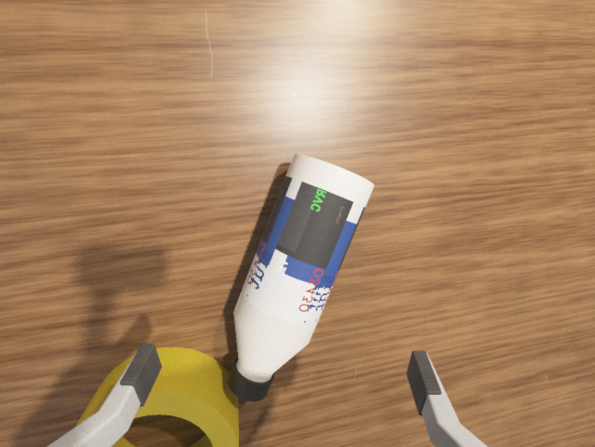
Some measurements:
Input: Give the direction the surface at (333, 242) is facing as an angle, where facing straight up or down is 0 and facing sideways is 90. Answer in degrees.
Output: 17°
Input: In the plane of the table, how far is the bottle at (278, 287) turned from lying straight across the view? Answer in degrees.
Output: 68°
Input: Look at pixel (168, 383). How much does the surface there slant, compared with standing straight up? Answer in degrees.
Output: 0°
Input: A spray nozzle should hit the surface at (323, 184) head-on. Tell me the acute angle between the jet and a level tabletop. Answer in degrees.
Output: 68°
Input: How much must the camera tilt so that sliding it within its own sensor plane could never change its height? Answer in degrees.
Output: 15°
